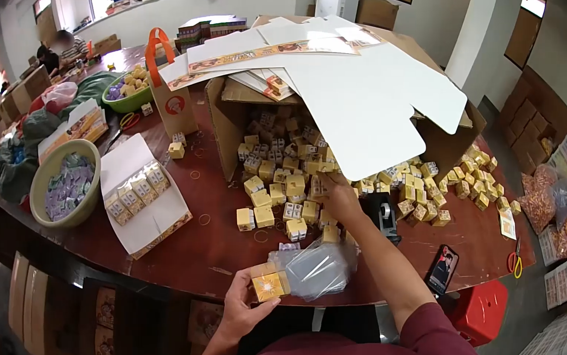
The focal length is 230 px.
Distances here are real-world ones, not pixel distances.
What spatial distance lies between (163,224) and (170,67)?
0.40 m

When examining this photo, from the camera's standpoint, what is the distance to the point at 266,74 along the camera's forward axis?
43.3 centimetres

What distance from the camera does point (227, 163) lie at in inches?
24.21

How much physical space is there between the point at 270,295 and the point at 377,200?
15.14 inches

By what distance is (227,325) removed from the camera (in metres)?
0.31

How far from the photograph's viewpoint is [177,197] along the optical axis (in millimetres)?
582

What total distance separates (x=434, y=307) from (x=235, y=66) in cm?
58.6

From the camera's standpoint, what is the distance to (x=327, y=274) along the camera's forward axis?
455 millimetres

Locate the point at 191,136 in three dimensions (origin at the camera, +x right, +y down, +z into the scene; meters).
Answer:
(-0.325, -0.145, 0.747)

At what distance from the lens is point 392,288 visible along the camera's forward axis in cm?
34.3

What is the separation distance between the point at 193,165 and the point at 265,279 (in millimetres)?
455

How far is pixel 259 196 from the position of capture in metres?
0.58

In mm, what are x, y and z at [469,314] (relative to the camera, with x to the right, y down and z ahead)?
(690, 506, 504)

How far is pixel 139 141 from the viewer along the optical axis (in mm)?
673

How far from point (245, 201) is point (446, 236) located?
616mm

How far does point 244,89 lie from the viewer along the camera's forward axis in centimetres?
43.0

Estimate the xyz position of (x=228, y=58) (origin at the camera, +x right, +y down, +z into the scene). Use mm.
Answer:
(-123, -261, 439)

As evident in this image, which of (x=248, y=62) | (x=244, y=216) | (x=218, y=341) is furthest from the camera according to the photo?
(x=244, y=216)

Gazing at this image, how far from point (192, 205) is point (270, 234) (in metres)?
0.23

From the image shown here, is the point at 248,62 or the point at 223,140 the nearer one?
the point at 248,62

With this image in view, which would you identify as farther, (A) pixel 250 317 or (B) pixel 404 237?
(B) pixel 404 237

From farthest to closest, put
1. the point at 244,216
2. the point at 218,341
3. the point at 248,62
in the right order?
the point at 244,216
the point at 248,62
the point at 218,341

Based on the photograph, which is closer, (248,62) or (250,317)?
(250,317)
